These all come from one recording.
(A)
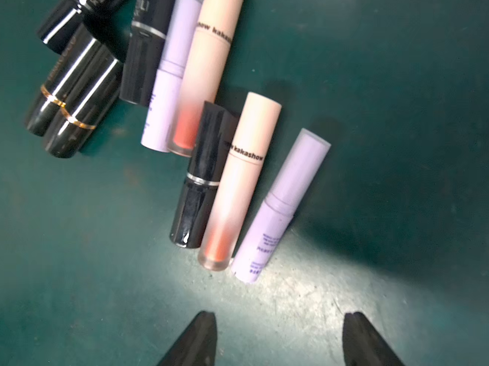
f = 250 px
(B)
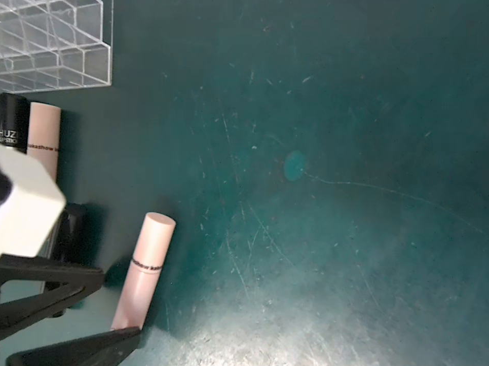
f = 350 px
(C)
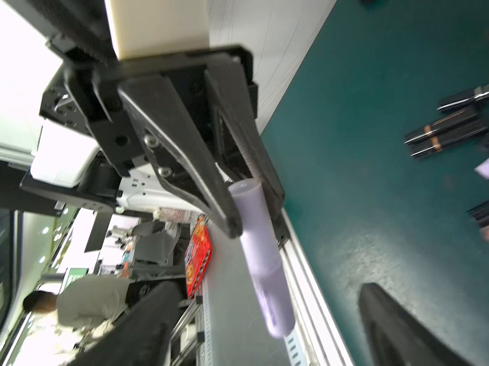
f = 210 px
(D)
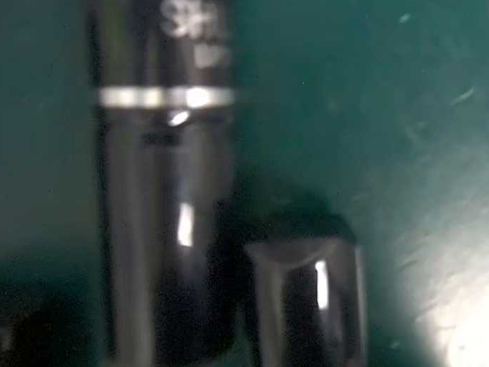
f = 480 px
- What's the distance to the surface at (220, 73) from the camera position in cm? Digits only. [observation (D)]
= 7
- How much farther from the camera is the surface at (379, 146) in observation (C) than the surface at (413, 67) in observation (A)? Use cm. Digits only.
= 22
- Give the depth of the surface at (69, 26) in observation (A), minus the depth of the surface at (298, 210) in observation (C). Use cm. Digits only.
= -28
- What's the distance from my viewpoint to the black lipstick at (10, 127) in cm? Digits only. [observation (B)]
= 26
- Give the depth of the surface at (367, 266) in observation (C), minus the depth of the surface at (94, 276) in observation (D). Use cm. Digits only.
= 21
